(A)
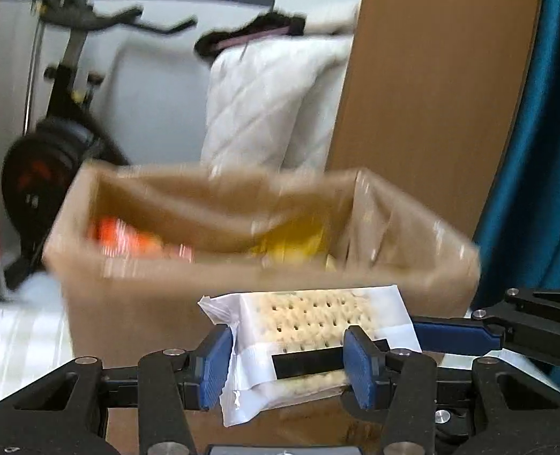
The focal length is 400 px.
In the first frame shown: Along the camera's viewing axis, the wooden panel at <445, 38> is 0.579 m out.
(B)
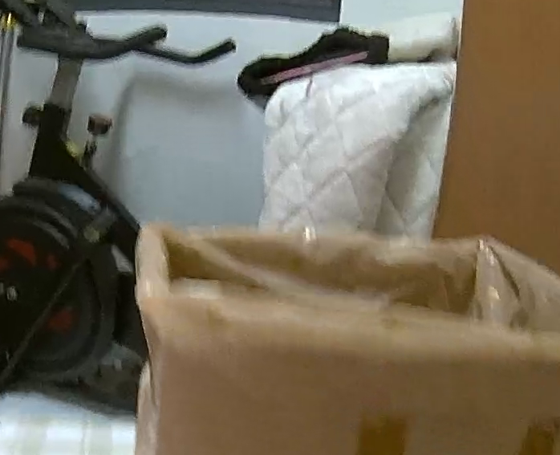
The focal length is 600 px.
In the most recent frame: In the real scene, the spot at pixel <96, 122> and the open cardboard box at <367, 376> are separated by 1.082 m, point to point.
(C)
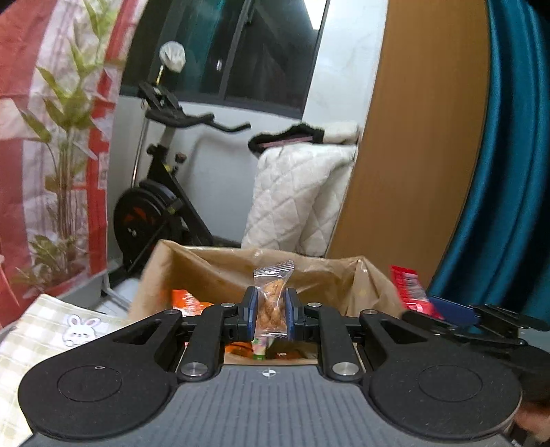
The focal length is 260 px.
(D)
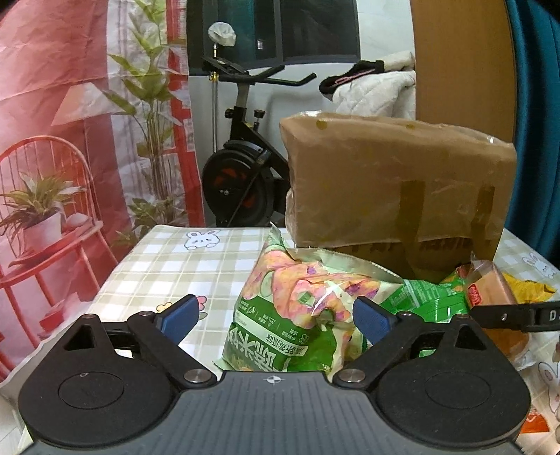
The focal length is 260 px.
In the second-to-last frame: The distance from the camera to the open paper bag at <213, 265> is 0.337 m.
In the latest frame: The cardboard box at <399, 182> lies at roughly 0.236 m from the camera.
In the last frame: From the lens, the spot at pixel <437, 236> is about 0.261 m away.
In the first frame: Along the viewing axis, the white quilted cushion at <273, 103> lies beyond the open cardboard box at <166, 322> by 0.590 m.
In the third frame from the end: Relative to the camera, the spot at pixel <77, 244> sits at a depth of 1.262 m.
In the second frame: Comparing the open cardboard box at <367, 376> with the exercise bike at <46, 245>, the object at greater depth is the exercise bike.
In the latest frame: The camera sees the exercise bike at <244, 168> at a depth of 1.284 m.
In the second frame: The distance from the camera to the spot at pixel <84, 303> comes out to 1.320 m.
